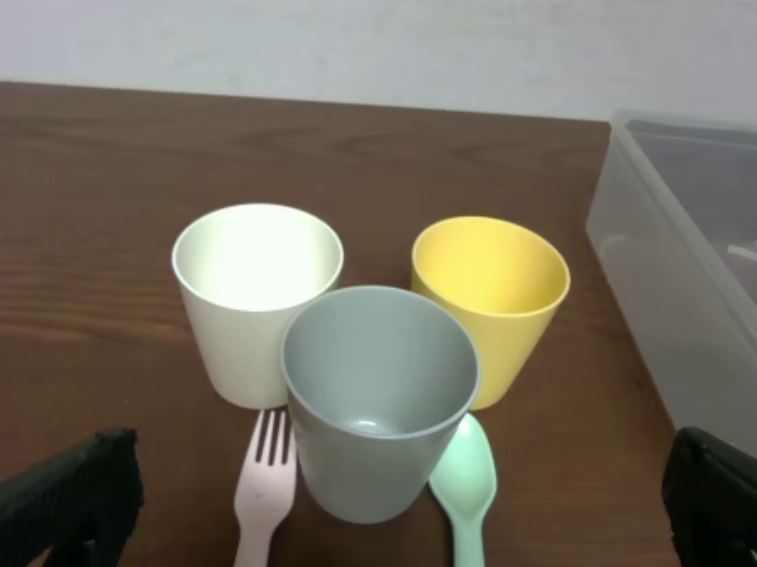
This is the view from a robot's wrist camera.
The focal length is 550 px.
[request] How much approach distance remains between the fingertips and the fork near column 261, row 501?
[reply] 100 mm.
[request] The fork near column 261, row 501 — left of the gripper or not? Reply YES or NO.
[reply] YES.
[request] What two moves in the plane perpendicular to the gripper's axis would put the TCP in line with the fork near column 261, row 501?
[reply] 59 mm left, 129 mm down.
